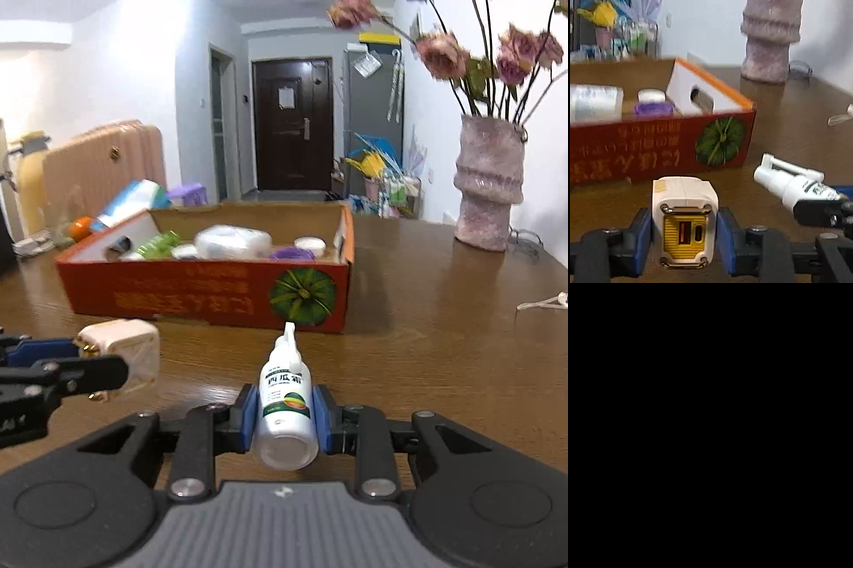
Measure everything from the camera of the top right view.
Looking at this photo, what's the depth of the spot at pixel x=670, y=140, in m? 0.300 m
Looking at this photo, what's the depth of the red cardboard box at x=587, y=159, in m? 0.268 m
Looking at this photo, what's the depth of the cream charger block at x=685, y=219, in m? 0.139 m
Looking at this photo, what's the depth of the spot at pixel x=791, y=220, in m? 0.287 m
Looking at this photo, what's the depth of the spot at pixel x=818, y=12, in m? 0.798 m
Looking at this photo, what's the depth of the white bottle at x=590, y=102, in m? 0.370 m
